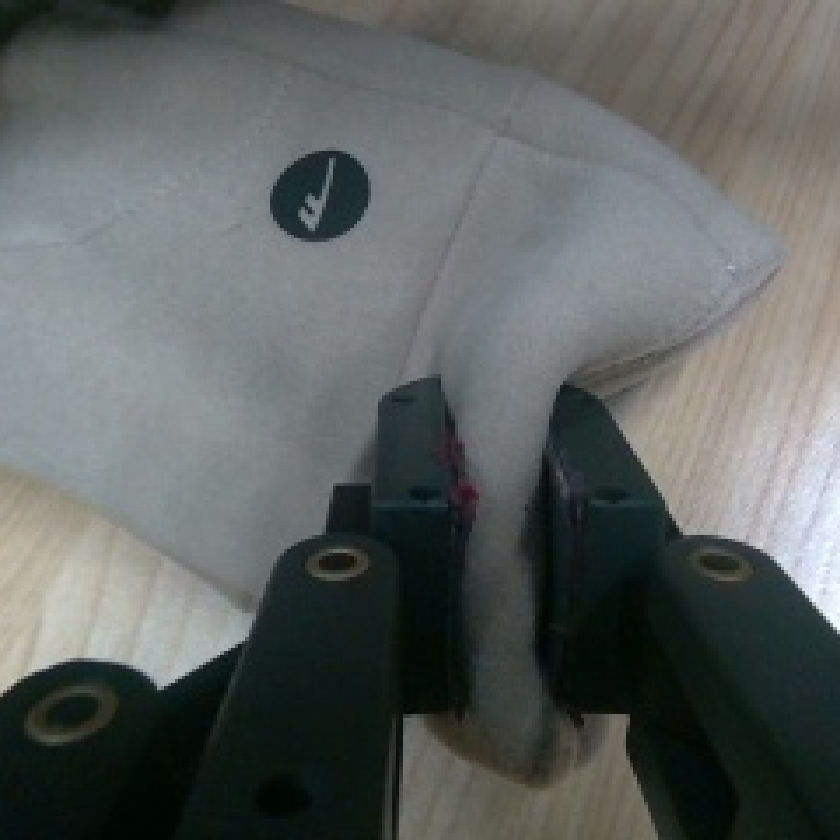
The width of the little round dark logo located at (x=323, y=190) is 0.7 inches.
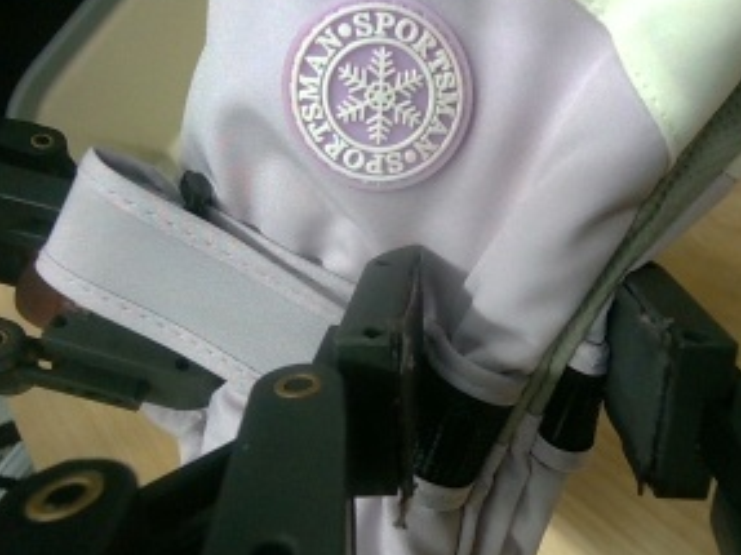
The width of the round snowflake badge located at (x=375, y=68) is 1.1 inches.
